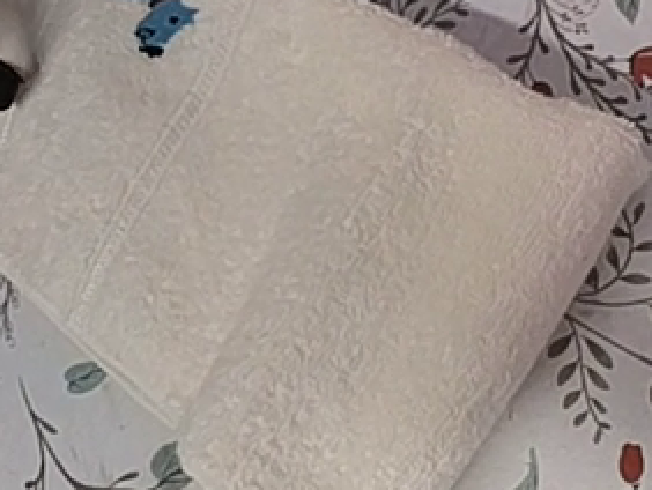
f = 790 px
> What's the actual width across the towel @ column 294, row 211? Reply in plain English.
About 12.7cm.
